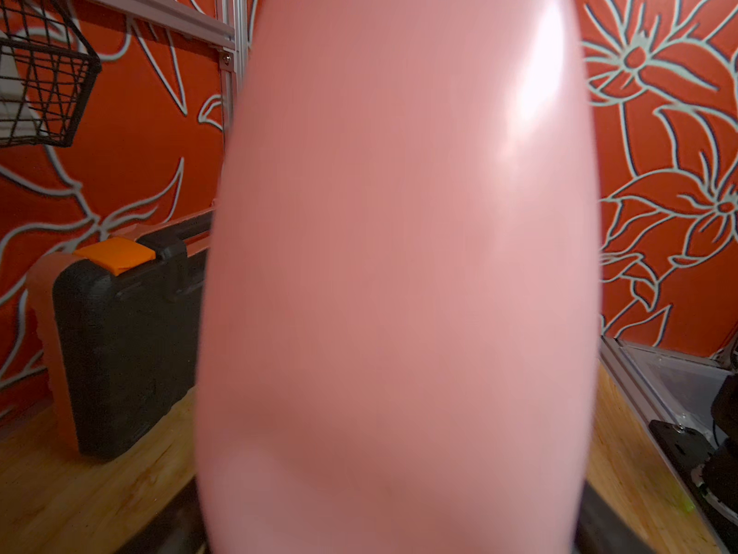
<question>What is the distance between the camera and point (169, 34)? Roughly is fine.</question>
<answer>approx. 45 cm</answer>
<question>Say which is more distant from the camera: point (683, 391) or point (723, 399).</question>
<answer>point (683, 391)</answer>
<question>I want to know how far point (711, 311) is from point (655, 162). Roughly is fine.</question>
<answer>approx. 31 cm</answer>
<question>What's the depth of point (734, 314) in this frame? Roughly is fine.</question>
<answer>approx. 52 cm</answer>
